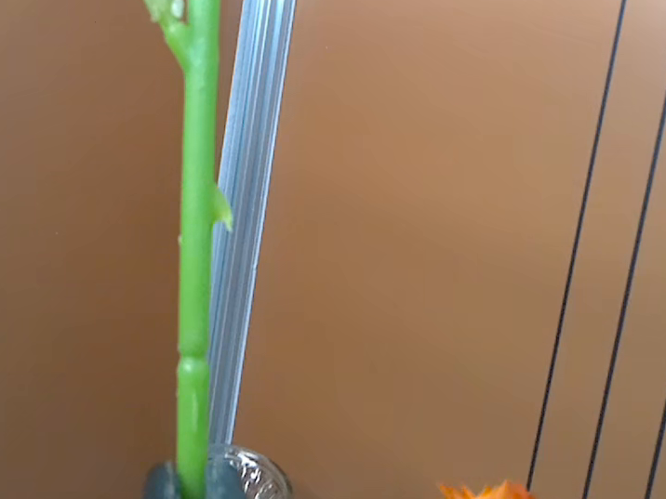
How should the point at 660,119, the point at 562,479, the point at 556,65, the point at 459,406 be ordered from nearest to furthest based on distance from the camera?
the point at 660,119
the point at 556,65
the point at 562,479
the point at 459,406

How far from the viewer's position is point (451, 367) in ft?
1.983

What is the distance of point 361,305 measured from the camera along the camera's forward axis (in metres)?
0.657

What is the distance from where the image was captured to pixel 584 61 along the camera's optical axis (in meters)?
0.513

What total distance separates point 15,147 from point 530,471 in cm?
49.4

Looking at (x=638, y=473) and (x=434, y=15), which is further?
(x=434, y=15)

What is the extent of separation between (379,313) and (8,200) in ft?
1.193

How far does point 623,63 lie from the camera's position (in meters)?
0.497

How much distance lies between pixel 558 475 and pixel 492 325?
0.108 meters

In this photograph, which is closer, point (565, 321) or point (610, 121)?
point (610, 121)

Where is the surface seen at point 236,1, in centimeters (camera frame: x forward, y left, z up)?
(65.5, 10.6, 25.7)

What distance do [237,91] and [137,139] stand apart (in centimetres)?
13.3

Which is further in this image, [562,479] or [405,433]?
[405,433]

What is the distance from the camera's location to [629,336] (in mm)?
518

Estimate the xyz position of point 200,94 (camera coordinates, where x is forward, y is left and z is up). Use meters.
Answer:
(0.087, 0.019, 0.021)

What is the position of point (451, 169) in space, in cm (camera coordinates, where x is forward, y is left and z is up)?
(58.5, -9.8, 7.0)

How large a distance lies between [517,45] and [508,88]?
3.4 centimetres

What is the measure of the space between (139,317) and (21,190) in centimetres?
20.2

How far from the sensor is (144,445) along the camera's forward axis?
0.735m

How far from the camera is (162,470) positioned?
93 mm

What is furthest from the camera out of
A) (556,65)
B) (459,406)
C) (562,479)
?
(459,406)

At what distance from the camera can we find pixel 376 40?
61.8 centimetres

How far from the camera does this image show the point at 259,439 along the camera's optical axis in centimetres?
75.9
